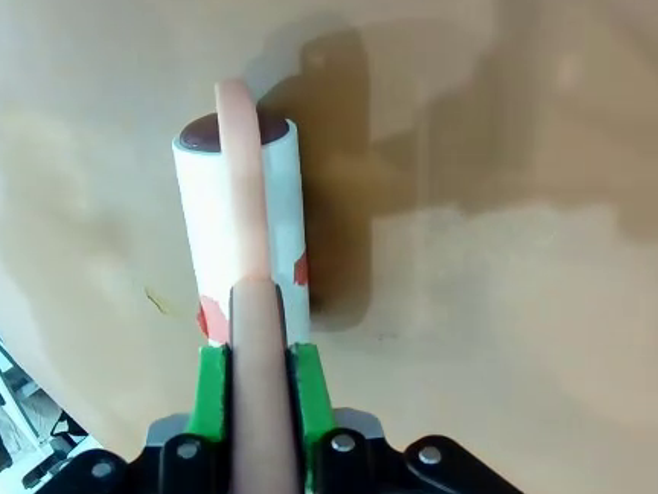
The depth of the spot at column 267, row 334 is 0.15 m.
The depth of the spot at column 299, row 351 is 0.14 m.
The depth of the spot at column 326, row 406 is 0.12 m.
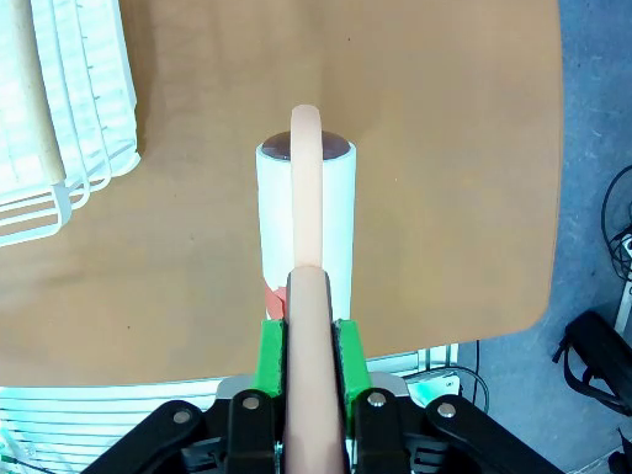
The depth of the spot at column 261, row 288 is 0.42 m.
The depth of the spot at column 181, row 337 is 0.45 m.
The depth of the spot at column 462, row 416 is 0.10 m.
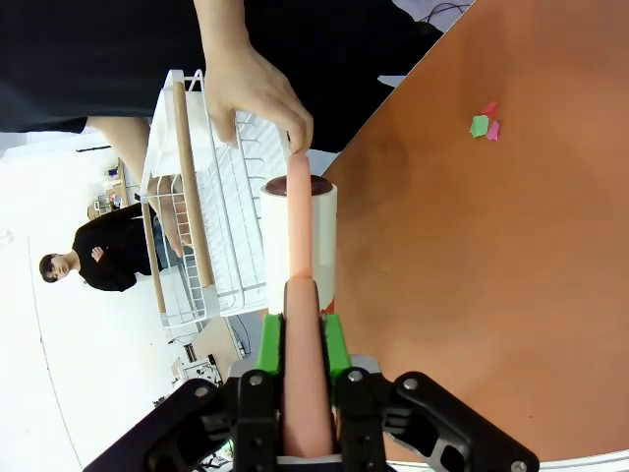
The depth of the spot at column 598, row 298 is 0.30 m.
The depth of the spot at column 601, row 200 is 0.29 m.
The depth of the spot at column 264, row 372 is 0.11 m.
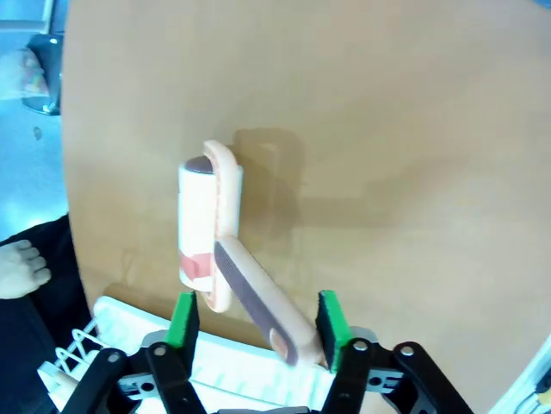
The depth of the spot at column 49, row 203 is 1.38 m.
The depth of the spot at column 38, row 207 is 1.44 m.
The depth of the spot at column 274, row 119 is 0.23 m.
